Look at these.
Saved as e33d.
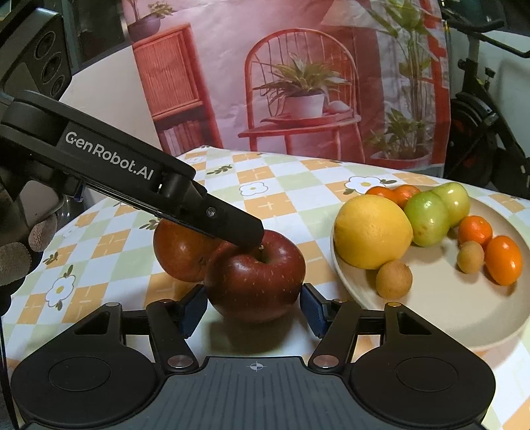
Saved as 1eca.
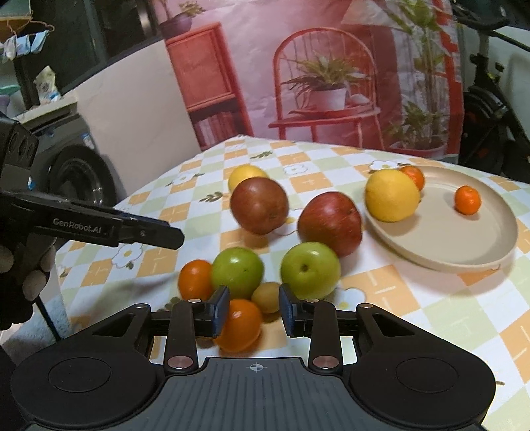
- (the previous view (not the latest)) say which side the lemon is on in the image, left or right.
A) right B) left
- A
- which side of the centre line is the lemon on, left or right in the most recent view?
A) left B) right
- B
